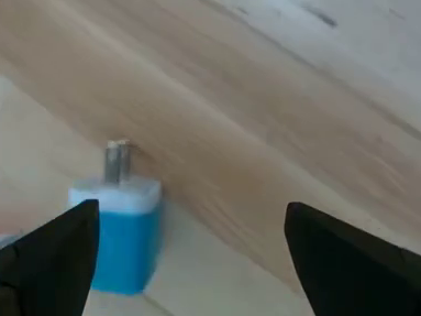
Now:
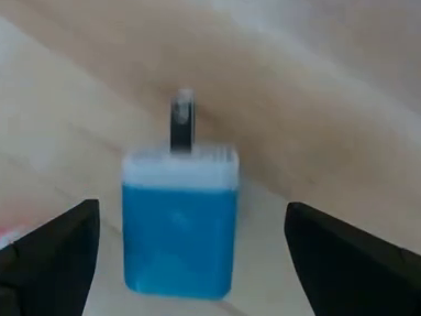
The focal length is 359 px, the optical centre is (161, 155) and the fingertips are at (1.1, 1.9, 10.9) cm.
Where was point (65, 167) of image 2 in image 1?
[36, 187]
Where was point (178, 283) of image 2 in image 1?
[105, 279]
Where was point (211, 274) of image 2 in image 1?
[129, 273]
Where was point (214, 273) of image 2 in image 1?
[131, 273]
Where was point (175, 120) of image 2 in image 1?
[107, 160]
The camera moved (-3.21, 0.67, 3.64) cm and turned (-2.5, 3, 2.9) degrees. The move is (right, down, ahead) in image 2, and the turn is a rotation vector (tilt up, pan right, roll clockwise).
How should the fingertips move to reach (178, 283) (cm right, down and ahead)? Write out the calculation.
In image 1: (105, 279)
Lens distortion: small
With the camera's turn undone = (105, 279) rotated by (2.5, -3, -2.9) degrees = (92, 266)
Parallax in x = 92 - 178 = -86 px
Pixels from centre = 92 - 161 = -69 px
Depth = (focal length * move right - pixels from centre * move ahead) / parallax = (359 * (-3.21) - (-69) * 3.64) / (-86) = (-1152.39 - (-251.16)) / (-86) = -901.23 / (-86) = 10.5 cm
Right of the camera = (x - centre x) * depth / focal length = (178 - 161) * 10.5 / 359 = 0.5 cm
Down from the camera = (y - centre y) * depth / focal length = (283 - 155) * 10.5 / 359 = 3.7 cm
From the fingertips = (right, down, depth) - fingertips = (0.5, 3.7, 10.5) - (1.1, 1.9, 10.9) = (-0.6, 1.8, -0.4) cm
Would the fingertips close on that exact spot? maybe
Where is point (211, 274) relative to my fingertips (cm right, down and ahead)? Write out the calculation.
In image 1: (129, 273)
Lens distortion: small
With the camera's turn undone = (129, 273) rotated by (2.5, -3, -2.9) degrees = (116, 258)
Parallax in x = 116 - 211 = -95 px
Pixels from centre = 116 - 161 = -45 px
Depth = (focal length * move right - pixels from centre * move ahead) / parallax = (359 * (-3.21) - (-45) * 3.64) / (-95) = (-1152.39 - (-163.8)) / (-95) = -988.59 / (-95) = 10.4 cm
Right of the camera = (x - centre x) * depth / focal length = (211 - 161) * 10.4 / 359 = 1.4 cm
Down from the camera = (y - centre y) * depth / focal length = (274 - 155) * 10.4 / 359 = 3.4 cm
From the fingertips = (right, down, depth) - fingertips = (1.4, 3.4, 10.4) - (1.1, 1.9, 10.9) = (0.3, 1.5, -0.5) cm
Would the fingertips close on that exact spot? maybe
